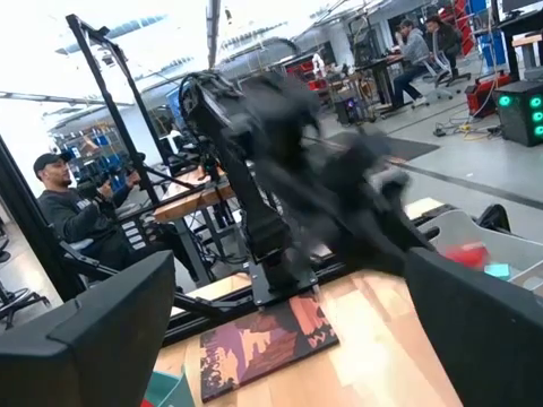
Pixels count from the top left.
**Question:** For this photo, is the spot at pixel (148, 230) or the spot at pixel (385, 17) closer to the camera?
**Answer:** Between the spot at pixel (148, 230) and the spot at pixel (385, 17), the one that comes first in depth is the spot at pixel (148, 230).

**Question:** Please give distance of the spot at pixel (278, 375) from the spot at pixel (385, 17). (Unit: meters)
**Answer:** The real-world distance between the spot at pixel (278, 375) and the spot at pixel (385, 17) is approximately 5.83 m.

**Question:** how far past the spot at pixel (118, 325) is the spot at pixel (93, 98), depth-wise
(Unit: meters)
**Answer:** Relative to the spot at pixel (118, 325), the spot at pixel (93, 98) is further back by 4.25 m.

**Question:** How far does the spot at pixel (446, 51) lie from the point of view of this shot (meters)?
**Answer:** The spot at pixel (446, 51) lies at roughly 5.35 m from the camera.

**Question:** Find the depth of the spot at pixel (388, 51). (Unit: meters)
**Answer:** The spot at pixel (388, 51) has a depth from the camera of 5.44 m.

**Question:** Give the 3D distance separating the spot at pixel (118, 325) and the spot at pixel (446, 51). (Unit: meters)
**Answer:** Measured in 3D, the distance from the spot at pixel (118, 325) to the spot at pixel (446, 51) is 6.29 m.

